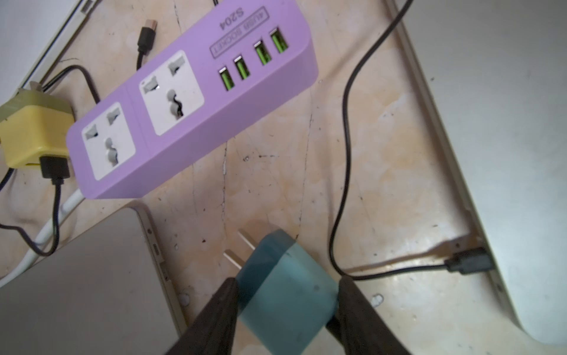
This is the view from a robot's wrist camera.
Say how the jaws should travel, in their own frame, to arrive at the plug located at (469,260). In inches, please. Format: JSON Positive means right and down and forward.
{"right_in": 3, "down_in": -1, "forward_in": 0}

hmm, the purple power strip located at (190,101)... left of my hand or right? Format: JSON
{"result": "left"}

Along the gripper's axis, how far is the purple power strip located at (190,101) ahead of the jaws (inches)? Format: JSON
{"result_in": 2}

Is the gripper lined up with the laptop charger located at (276,268) to within 1.3 inches? Format: JSON
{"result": true}

